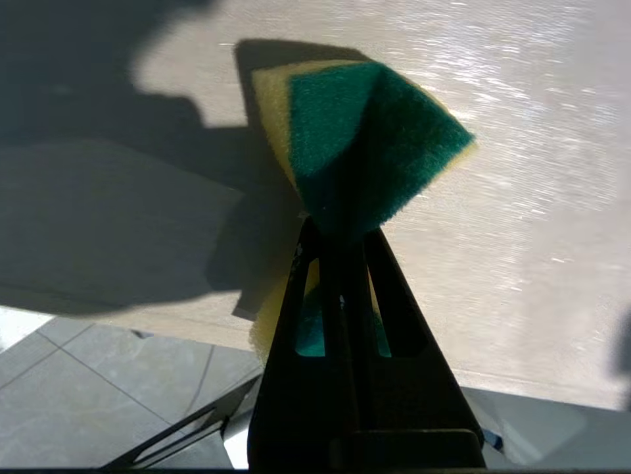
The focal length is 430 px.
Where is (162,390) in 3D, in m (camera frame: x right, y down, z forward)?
(-0.538, 0.541, 1.477)

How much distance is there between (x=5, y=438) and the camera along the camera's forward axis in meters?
1.25

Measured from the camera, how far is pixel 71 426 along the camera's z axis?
135.4 centimetres

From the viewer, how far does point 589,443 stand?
0.862 feet

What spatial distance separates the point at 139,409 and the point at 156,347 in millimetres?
277

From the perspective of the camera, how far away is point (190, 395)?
1.55 metres

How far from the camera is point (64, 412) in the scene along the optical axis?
1.32 meters

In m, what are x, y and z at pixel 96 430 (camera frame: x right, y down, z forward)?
(-0.746, 0.656, 1.412)

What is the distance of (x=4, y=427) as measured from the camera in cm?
123.4

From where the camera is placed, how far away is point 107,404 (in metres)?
1.39

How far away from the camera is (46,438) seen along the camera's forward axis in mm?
1328

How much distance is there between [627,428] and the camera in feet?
0.83

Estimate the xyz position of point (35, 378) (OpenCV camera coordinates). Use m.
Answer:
(-0.823, 0.417, 1.218)
